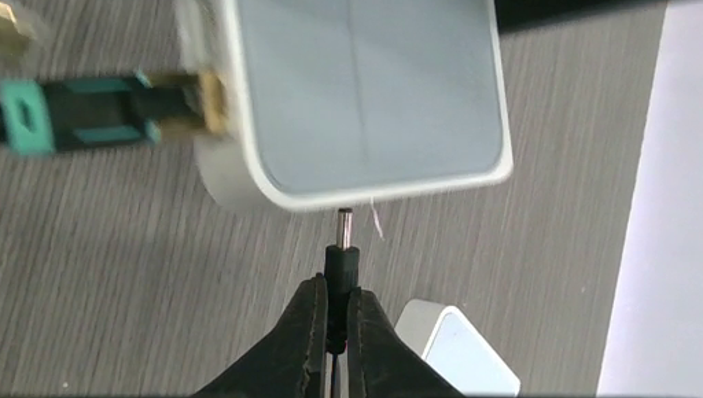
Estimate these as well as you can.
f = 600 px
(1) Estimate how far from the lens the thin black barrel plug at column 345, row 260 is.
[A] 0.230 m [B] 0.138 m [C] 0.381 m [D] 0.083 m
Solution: [B] 0.138 m
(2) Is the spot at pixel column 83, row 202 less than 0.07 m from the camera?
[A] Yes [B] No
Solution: [B] No
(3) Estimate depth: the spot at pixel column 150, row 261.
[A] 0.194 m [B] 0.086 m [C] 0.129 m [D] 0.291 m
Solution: [A] 0.194 m
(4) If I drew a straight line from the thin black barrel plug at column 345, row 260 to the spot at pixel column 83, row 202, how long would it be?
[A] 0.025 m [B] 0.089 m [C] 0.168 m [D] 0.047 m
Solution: [B] 0.089 m
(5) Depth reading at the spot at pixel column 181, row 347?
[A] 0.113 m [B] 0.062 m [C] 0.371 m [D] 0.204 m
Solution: [D] 0.204 m
